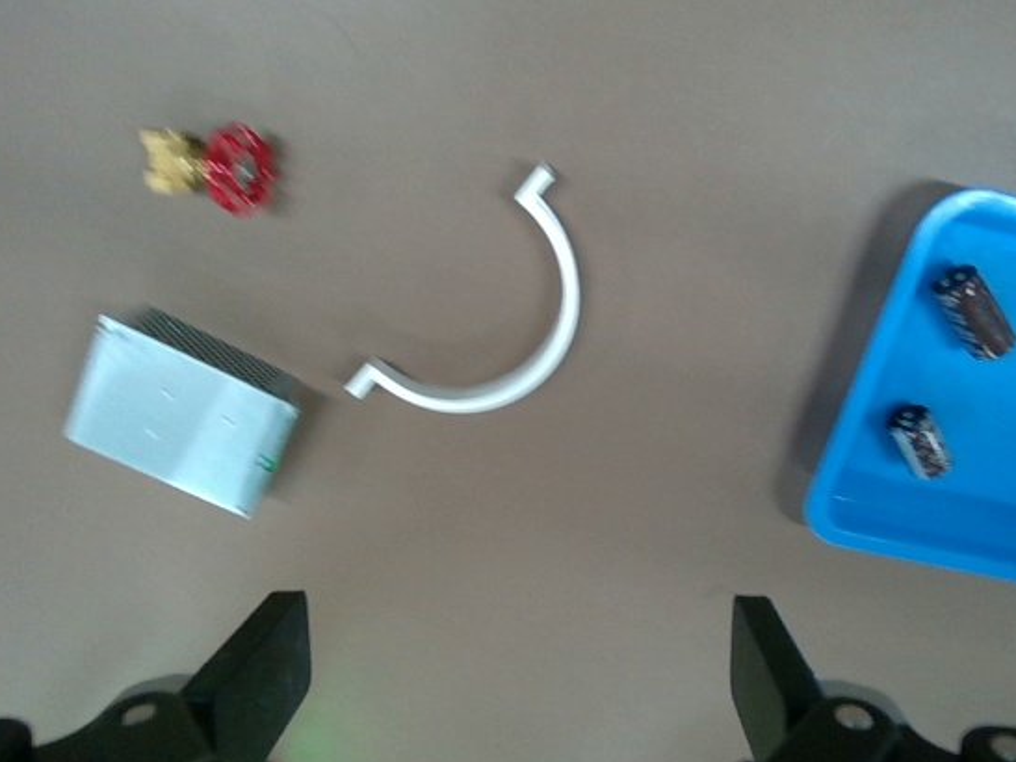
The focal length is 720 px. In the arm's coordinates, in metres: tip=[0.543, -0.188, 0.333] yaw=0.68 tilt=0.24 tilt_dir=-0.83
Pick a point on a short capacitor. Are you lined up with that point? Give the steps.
Short capacitor: pixel (970, 305)
Spot straight below the gripper: (540, 290)
Error right in the image ≈ 0.275 m
Error up in the image ≈ -0.008 m
Image right, in the arm's axes = (cos(yaw), sin(yaw)) = (cos(0.68), sin(0.68)) = (0.778, 0.629)
Image up, in the arm's axes = (-sin(yaw), cos(yaw)) = (-0.629, 0.778)
Move = error right × image right + error up × image up = 0.275 × (0.778, 0.629) + (-0.008) × (-0.629, 0.778) = (0.219, 0.167) m
New position = tip + move = (0.543, -0.188) + (0.219, 0.167) = (0.762, -0.021) m
Length of the move = √(0.219² + 0.167²) = 0.275 m
Lined up (within 0.02 m)? 0.275 ≥ 0.02, so no
